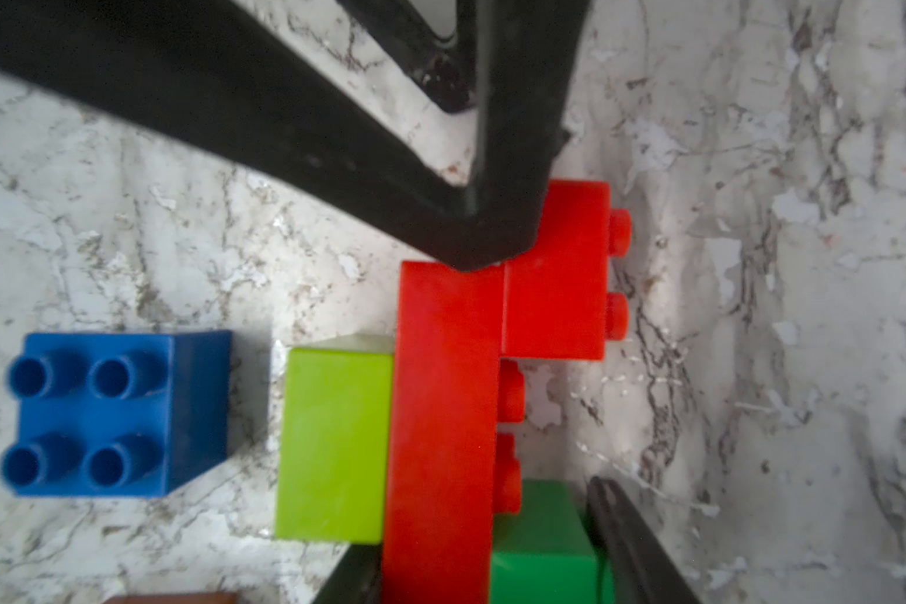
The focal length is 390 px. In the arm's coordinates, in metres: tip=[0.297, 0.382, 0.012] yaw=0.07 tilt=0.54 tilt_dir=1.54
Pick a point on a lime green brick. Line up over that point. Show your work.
Lime green brick: pixel (350, 490)
Going straight down, the gripper lands at: (493, 509)
Offset right in the image ≈ -0.028 m
Offset up in the image ≈ 0.014 m
Image right, in the arm's axes = (cos(yaw), sin(yaw)) = (cos(0.07), sin(0.07)) = (0.998, 0.070)
Image up, in the arm's axes = (-sin(yaw), cos(yaw)) = (-0.070, 0.998)
Move = offset right × image right + offset up × image up = -0.028 × (0.998, 0.070) + 0.014 × (-0.070, 0.998) = (-0.029, 0.012) m
Target = tip + move = (0.297, 0.382) + (-0.029, 0.012) = (0.268, 0.394) m
Distance to move = √((-0.029)² + 0.012²) = 0.031 m
Lined up before the move (within 0.02 m)? 0.031 ≥ 0.02, so no
